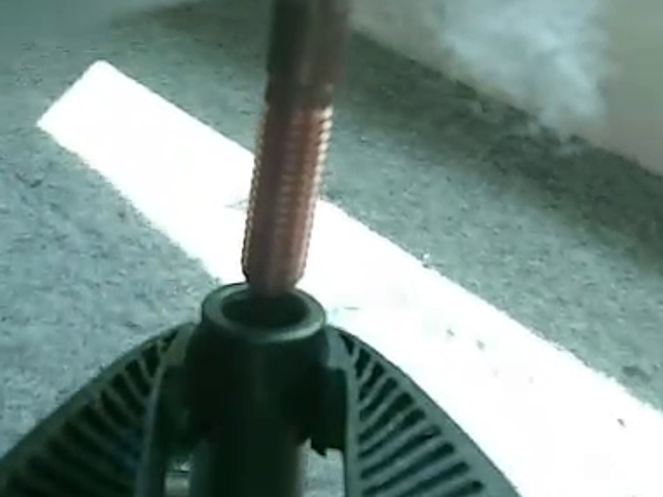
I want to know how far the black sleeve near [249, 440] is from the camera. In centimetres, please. 11.3
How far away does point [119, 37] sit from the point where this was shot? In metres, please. 0.508
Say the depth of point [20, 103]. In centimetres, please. 41.9
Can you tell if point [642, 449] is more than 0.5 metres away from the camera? no
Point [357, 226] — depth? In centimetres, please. 37.8
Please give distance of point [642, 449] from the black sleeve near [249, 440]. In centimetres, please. 22.6
